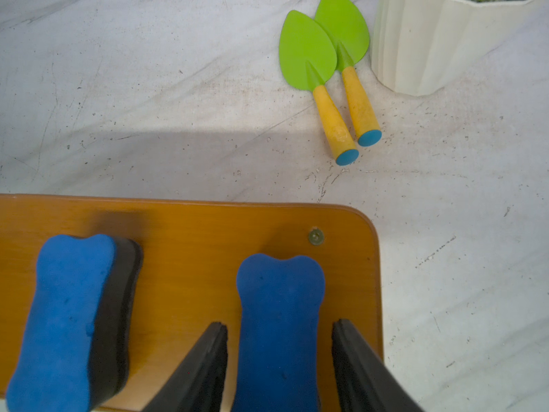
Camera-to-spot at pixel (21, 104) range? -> About 340 mm.
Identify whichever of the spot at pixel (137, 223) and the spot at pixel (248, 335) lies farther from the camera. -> The spot at pixel (137, 223).
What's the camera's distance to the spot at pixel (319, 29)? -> About 296 mm.
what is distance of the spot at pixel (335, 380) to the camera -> About 104 mm.
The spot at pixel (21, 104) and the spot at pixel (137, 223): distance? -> About 393 mm.
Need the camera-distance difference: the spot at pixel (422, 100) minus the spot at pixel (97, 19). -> About -78 mm.
